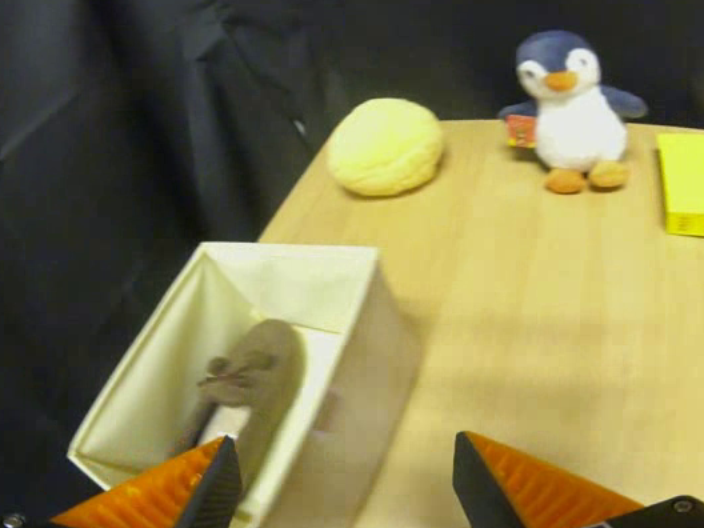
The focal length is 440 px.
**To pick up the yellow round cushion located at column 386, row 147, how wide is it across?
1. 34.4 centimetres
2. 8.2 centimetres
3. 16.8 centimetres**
3.

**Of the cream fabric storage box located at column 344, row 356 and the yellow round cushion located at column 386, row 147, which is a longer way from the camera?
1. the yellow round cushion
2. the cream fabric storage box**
1.

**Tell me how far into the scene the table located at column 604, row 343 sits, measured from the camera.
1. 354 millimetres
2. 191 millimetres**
1.

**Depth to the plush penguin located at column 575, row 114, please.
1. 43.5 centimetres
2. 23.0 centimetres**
1.

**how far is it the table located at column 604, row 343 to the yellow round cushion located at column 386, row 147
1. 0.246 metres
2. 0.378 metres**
2.

